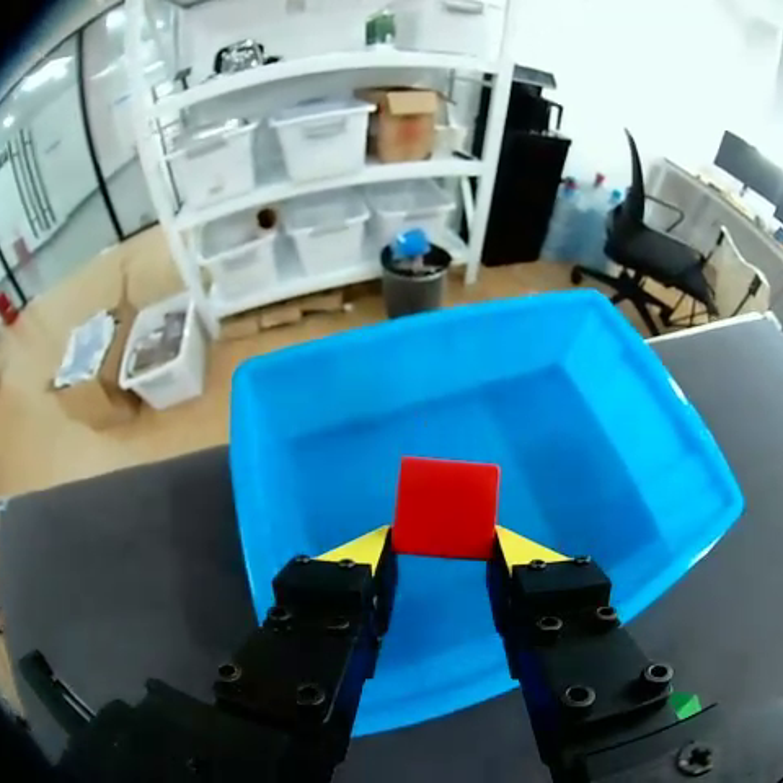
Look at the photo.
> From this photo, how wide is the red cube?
About 3.5 cm
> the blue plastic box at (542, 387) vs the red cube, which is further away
The blue plastic box
